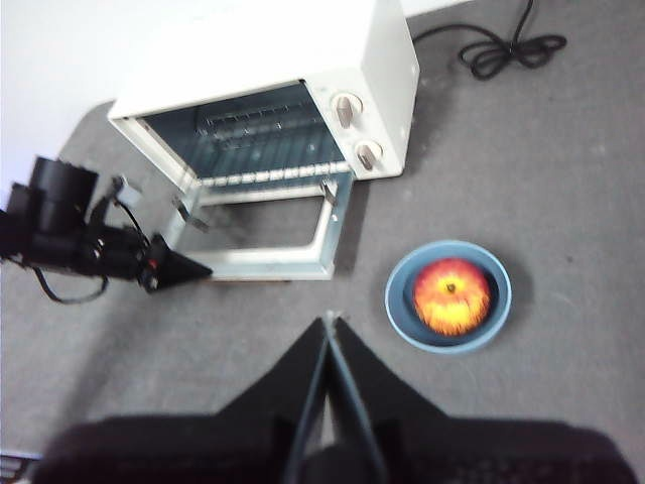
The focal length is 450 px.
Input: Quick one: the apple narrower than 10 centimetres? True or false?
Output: True.
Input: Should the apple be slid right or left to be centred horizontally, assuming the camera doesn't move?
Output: Left.
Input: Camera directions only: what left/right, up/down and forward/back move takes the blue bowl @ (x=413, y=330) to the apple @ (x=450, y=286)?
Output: Right: 3.2 centimetres; up: 4.7 centimetres; back: 2.5 centimetres.
